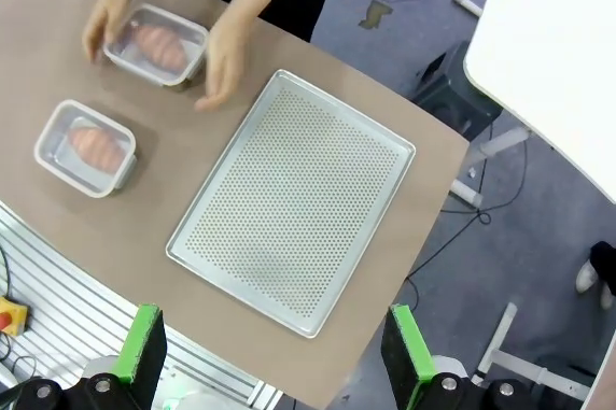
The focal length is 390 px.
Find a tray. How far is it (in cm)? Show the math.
Location: (293, 199)
Opposite edges: (237, 297), (350, 107)
Size in the image = √((350 - 237)² + (297 - 107)²) = 221 px
True size ≈ 40.8 cm
Distance from the camera = focal length × true size / size in the image = 390 × 40.8 / 221 = 72.0 cm
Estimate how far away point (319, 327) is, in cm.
65.6
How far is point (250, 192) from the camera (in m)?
0.69
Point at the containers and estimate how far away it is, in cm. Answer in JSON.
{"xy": [86, 147], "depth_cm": 65.1}
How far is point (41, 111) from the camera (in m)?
0.70
